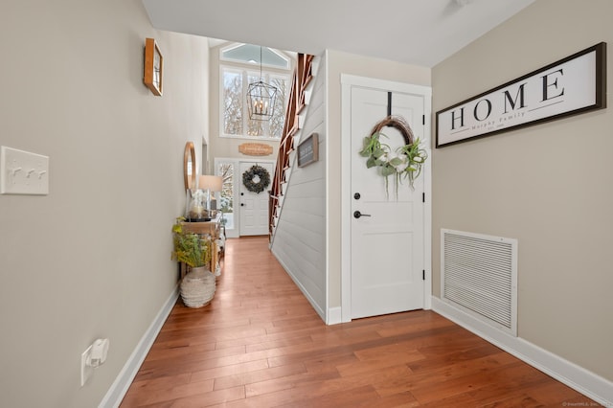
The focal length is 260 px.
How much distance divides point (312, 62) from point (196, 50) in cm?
260

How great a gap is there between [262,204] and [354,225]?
485 centimetres

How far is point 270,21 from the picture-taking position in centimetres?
191

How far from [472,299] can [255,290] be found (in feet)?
6.97

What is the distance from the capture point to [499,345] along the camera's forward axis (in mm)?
1849

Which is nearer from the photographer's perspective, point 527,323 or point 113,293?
point 113,293

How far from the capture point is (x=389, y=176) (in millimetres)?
2373

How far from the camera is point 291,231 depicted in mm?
3414

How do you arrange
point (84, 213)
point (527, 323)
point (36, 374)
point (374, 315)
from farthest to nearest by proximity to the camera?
point (374, 315)
point (527, 323)
point (84, 213)
point (36, 374)

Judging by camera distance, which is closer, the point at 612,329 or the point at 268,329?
the point at 612,329

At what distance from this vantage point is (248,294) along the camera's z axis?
2.82 meters

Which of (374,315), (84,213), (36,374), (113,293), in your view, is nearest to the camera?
(36,374)

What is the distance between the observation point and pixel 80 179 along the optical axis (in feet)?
3.44

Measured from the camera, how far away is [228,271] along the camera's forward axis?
3.66 m

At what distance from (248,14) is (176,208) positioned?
1.93 m

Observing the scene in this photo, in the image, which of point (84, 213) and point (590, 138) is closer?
point (84, 213)

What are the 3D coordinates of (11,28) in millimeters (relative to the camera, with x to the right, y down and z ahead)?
(-828, -492, 718)

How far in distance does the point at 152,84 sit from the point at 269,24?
37.9 inches

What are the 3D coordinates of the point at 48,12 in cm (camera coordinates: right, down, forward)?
(-87, -64, 86)

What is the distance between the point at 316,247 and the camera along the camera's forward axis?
246 centimetres

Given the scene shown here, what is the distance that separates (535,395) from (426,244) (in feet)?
4.14

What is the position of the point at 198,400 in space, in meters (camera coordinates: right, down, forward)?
(-0.57, 1.04, 1.36)

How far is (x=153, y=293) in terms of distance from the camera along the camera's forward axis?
1.98 metres
